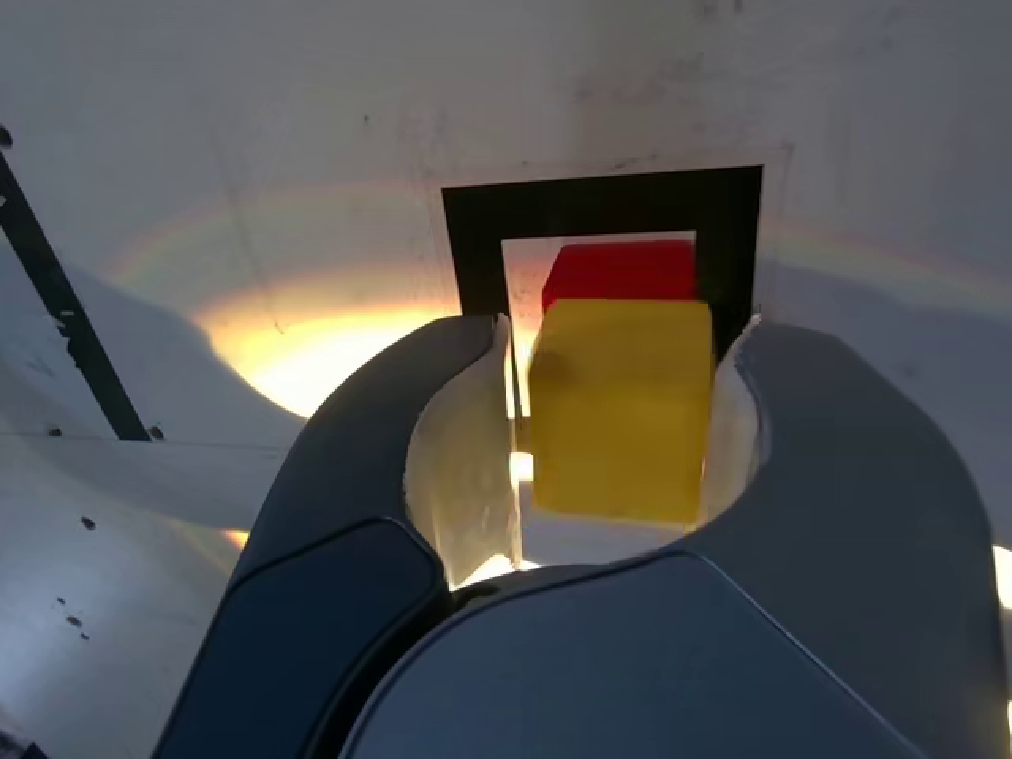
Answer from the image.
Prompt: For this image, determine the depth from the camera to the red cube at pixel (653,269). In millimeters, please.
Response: 173 mm.

